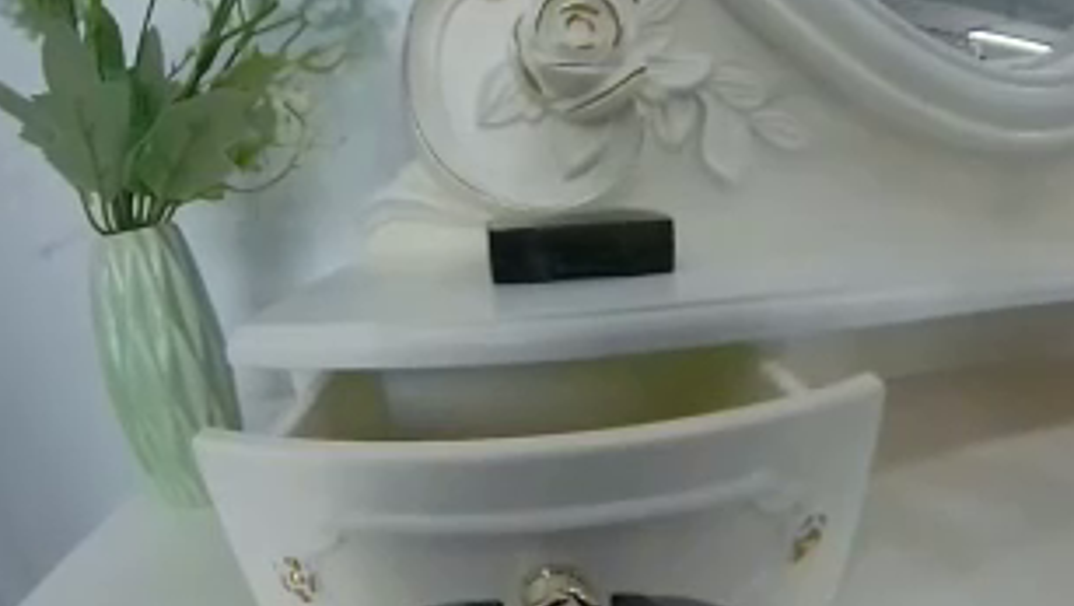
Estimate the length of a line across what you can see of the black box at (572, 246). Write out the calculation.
True size ≈ 6.1 cm
Endpoints: (487, 252), (672, 240)
Size in pixels = sqrt((672 - 487)^2 + (252 - 240)^2) = 185 px
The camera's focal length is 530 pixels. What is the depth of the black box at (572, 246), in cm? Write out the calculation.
Distance = focal length * true size / size in pixels = 530 * 6.1 / 185 = 17.5 cm
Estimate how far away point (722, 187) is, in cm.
25.0
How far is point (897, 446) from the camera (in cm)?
21.4
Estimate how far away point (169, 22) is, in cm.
18.2
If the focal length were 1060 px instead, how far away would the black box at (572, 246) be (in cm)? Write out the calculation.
Distance = focal length * true size / size in pixels = 1060 * 6.1 / 185 = 35.0 cm
